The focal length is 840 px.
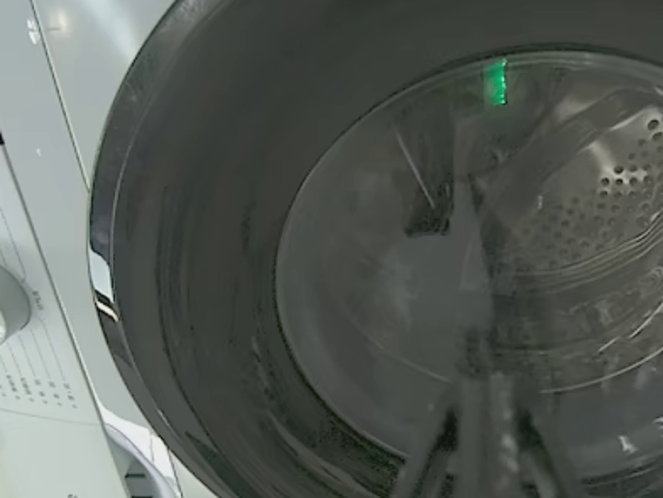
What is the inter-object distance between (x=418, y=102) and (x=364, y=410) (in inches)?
8.42

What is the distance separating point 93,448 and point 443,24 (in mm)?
379

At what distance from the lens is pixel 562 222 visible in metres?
0.47

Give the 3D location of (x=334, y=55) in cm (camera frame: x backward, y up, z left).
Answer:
(-37.1, 8.2, -0.2)

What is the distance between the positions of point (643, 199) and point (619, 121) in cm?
5.5

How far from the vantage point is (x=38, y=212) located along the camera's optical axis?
49.7 cm

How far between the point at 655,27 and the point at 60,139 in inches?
11.97

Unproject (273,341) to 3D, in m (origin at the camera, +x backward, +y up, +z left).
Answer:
(-0.480, -0.052, 0.033)

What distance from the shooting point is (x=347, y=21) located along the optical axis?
360mm

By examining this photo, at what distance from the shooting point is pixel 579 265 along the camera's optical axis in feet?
1.60

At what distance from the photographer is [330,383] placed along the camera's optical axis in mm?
516

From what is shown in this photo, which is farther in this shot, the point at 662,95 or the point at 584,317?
the point at 584,317

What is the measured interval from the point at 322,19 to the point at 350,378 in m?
0.24

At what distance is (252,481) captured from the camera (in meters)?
0.51

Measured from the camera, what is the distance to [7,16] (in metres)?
0.44

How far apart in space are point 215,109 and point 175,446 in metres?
0.20

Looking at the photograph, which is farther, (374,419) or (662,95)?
(374,419)

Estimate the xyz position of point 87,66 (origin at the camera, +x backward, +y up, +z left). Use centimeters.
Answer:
(-43.7, 8.6, 11.5)

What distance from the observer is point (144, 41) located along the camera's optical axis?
39.9cm

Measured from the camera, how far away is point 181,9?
1.299 feet
